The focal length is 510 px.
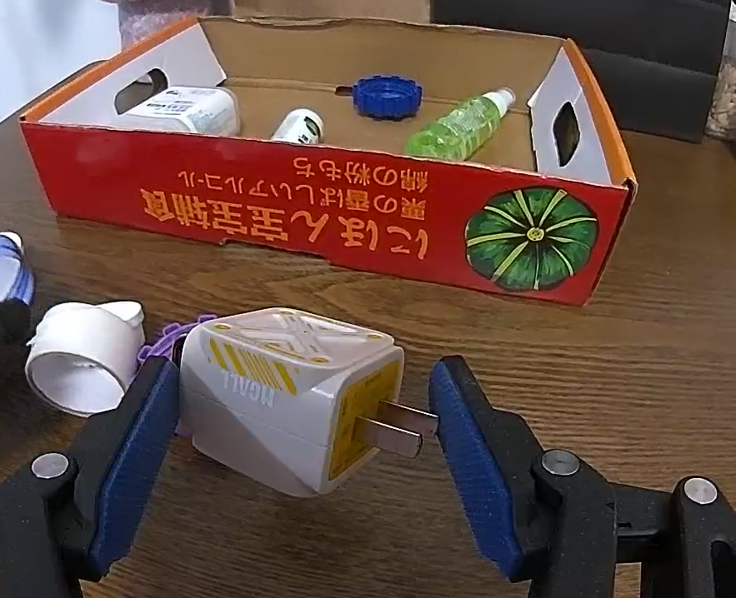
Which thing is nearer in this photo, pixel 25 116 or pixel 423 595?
pixel 423 595

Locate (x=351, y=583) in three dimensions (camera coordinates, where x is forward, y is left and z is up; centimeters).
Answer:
(14.8, 0.3, -9.3)

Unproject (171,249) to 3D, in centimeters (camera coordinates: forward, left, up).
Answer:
(26.3, 10.7, 2.6)

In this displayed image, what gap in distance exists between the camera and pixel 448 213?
0.702ft

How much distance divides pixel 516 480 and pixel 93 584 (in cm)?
14.7

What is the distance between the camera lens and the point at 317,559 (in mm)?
154

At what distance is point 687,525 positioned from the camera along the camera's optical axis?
6.1cm

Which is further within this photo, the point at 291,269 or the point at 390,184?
the point at 291,269

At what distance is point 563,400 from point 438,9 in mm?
309

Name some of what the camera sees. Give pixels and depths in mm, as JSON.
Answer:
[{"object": "blue cap", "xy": [385, 97], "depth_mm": 358}, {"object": "white container", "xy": [183, 111], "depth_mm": 290}, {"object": "green bottle", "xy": [458, 122], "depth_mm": 305}]

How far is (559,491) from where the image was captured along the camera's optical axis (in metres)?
0.071

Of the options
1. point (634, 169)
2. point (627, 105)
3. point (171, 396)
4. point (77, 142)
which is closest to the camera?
point (171, 396)

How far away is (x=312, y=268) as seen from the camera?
10.06 inches

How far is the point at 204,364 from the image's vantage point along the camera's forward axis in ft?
0.341

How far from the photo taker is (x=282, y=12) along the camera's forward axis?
42.0cm

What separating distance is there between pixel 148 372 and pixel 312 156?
134 mm

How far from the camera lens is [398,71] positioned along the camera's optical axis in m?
0.389

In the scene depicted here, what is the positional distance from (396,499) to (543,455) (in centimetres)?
10.2
